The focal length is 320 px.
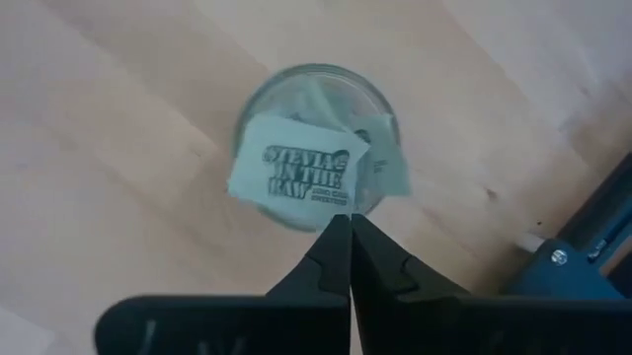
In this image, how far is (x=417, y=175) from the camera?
0.634 feet

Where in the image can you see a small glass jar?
[314,143]

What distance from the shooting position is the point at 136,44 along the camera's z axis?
0.529 ft

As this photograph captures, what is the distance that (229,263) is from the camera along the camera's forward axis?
0.608 feet

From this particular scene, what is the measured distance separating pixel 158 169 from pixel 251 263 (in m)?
0.07

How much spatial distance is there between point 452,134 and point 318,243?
0.15 meters

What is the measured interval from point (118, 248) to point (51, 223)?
0.04 meters

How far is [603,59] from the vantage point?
0.20 metres

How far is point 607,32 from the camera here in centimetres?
19.7

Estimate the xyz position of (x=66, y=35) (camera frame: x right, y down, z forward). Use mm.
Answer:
(-123, -70, 156)

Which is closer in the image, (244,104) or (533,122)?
(244,104)

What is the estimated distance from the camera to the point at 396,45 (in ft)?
0.59

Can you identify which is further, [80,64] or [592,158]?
[592,158]

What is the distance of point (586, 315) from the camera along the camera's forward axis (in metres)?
0.03

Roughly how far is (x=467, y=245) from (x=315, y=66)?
0.479 feet

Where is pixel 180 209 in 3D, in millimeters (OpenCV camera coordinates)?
(-75, 18, 177)

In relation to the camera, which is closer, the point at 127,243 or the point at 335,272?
the point at 335,272

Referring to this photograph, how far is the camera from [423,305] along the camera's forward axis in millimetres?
47
